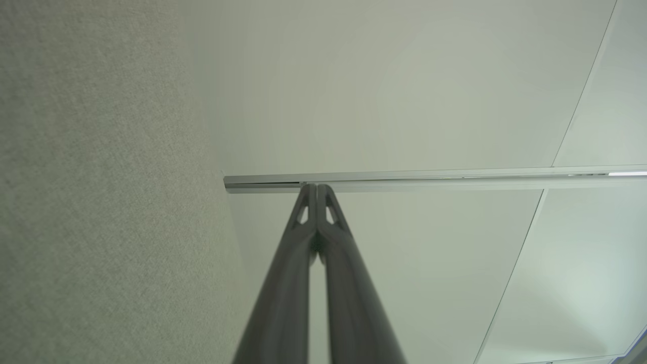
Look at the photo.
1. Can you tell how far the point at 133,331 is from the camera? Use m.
approximately 0.189 m
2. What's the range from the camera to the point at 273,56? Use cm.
approximately 53.7 cm
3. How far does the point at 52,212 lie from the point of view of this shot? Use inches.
approximately 5.4 in
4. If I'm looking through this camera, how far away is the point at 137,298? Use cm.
approximately 19.7 cm
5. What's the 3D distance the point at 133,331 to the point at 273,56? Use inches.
approximately 20.5 in
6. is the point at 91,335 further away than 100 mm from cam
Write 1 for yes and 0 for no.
1
